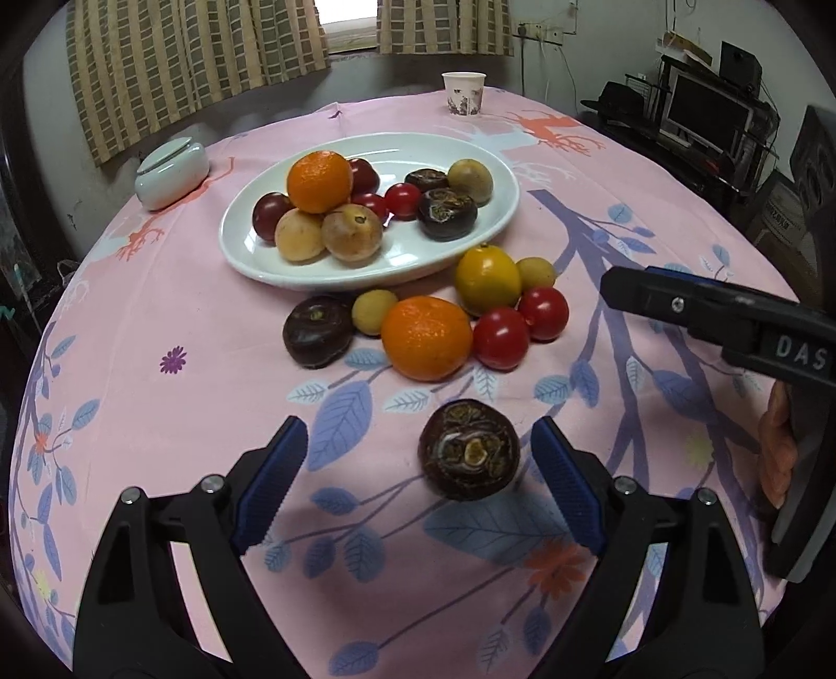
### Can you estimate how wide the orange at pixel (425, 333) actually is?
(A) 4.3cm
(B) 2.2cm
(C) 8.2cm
(A)

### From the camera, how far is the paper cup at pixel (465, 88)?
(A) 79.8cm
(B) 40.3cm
(B)

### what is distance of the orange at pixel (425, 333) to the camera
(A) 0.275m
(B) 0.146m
(B)

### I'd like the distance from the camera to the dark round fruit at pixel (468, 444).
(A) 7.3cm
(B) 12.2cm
(B)

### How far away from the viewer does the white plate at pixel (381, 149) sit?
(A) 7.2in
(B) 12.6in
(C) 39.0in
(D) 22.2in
(B)

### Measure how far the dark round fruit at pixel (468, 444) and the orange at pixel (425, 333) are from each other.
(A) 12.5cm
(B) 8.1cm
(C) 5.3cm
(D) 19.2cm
(C)

